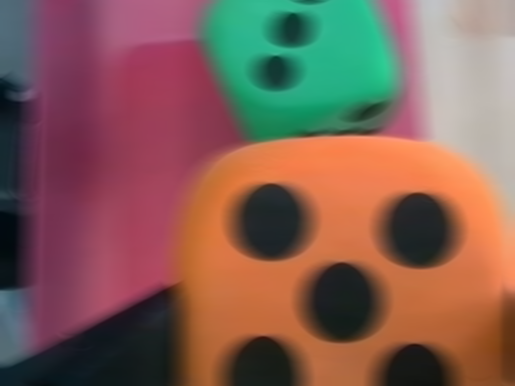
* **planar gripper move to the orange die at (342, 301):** Left by 0.003 metres, up by 0.008 metres.
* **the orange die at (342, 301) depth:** 0.095 metres.
